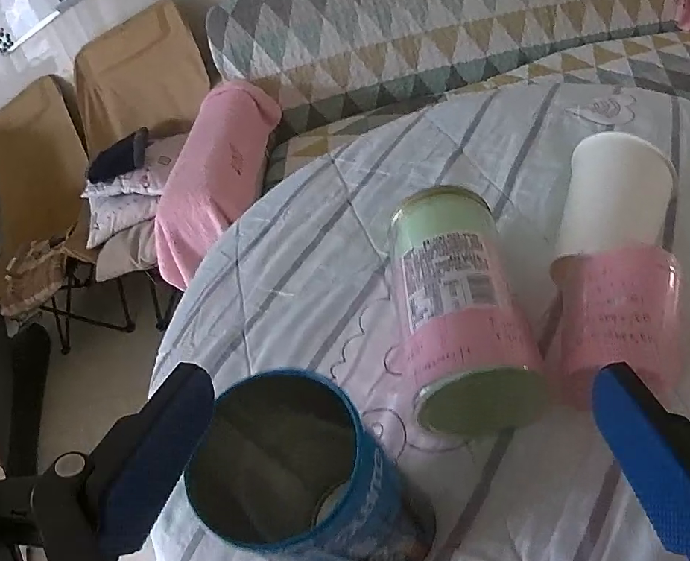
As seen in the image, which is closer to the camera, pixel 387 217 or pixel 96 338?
pixel 387 217

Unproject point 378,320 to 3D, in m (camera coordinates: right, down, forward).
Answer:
(0.021, 0.026, 0.293)

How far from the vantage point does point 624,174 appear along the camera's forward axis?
0.22 meters

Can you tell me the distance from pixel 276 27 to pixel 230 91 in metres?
0.23

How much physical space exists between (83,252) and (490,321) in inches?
53.24

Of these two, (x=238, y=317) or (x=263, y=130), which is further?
(x=263, y=130)

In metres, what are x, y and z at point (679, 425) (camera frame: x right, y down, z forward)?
(0.066, 0.032, 0.072)

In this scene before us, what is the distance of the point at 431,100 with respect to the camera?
119.7 cm

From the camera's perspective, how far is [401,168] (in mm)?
391

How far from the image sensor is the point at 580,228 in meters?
0.22

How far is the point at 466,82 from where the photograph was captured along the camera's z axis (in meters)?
1.19

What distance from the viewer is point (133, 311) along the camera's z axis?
1.63m

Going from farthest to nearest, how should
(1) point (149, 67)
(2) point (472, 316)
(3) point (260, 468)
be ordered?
(1) point (149, 67) > (2) point (472, 316) > (3) point (260, 468)

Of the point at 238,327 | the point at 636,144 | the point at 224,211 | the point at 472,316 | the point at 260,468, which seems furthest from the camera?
the point at 224,211

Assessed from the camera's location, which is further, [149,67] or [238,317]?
[149,67]

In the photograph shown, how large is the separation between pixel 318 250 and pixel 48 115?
1598 mm

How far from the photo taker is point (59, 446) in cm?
132.1

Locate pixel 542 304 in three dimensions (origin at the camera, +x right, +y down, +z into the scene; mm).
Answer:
(116, 16, 255)

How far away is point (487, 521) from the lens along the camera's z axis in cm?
18.8

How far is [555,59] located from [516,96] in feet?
3.08

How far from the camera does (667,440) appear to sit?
0.07 m

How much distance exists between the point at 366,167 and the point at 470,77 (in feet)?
3.17

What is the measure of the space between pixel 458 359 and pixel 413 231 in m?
0.09
